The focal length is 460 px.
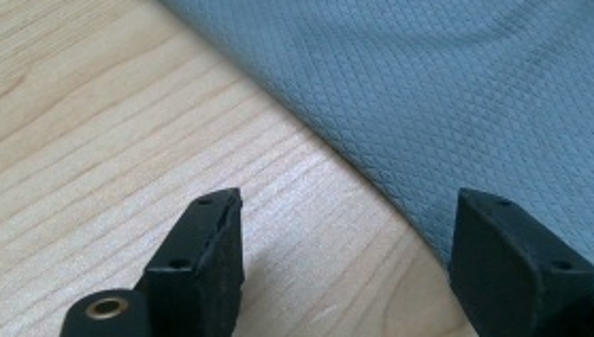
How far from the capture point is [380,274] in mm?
109

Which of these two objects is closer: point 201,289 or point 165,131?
point 201,289

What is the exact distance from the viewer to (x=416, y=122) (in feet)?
0.41

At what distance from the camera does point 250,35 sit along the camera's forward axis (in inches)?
5.70

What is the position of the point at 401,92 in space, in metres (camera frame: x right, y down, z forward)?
(0.029, -0.021, 0.131)

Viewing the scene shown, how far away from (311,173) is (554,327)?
7.0 cm

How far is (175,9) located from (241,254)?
88 mm

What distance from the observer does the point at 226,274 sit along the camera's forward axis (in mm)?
82

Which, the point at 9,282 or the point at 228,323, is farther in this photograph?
the point at 9,282

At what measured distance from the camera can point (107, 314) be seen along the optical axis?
0.209 feet

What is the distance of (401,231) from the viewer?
4.47 inches

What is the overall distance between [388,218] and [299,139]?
0.03 metres

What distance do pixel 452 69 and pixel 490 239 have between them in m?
0.07

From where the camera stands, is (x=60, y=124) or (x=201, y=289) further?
(x=60, y=124)

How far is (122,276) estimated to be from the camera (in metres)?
0.11

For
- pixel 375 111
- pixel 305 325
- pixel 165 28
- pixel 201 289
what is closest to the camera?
pixel 201 289

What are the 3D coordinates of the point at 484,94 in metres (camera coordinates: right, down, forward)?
(0.052, -0.020, 0.130)

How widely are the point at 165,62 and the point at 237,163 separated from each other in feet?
0.14

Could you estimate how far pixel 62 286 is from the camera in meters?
0.11

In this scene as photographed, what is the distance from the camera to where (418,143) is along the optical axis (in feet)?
0.40

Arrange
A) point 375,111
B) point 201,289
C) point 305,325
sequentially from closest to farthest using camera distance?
point 201,289 < point 305,325 < point 375,111

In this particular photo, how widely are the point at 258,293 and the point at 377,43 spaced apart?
0.268 ft

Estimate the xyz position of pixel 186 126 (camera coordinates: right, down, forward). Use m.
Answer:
(-0.031, -0.012, 0.133)
